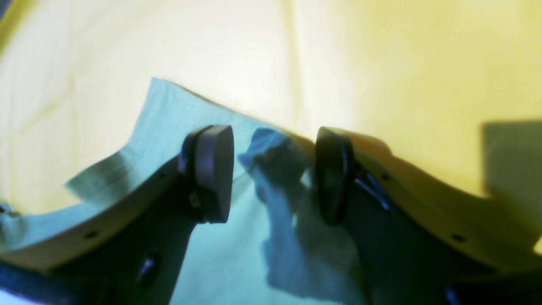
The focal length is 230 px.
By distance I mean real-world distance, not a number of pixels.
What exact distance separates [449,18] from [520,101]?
4.6cm

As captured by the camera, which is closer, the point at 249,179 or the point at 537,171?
the point at 537,171

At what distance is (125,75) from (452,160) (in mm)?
253

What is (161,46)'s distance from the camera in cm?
19.2

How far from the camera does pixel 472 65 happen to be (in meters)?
0.098

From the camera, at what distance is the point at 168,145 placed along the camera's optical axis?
0.180 metres

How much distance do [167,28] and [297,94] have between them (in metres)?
0.133

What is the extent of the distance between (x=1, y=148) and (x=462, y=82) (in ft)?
1.855

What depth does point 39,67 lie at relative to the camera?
306 mm

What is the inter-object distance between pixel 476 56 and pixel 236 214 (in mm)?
144

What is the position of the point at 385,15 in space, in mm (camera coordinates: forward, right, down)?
(115, 57, -68)

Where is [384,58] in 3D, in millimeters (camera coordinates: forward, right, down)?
(114, 56, -47)

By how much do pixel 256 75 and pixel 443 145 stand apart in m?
0.107

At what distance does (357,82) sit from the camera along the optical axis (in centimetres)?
11.9

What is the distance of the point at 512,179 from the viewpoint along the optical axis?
9.0 centimetres

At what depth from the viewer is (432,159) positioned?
102mm

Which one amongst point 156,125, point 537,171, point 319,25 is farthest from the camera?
point 156,125

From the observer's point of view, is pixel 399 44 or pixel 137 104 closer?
pixel 399 44

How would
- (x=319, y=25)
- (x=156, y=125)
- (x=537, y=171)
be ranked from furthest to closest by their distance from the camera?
(x=156, y=125), (x=319, y=25), (x=537, y=171)

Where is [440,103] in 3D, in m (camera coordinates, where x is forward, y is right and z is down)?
(0.102, 0.075, -0.022)

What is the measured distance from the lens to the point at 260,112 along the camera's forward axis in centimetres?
14.5

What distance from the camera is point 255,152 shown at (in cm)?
14.1

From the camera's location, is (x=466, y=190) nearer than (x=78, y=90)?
Yes
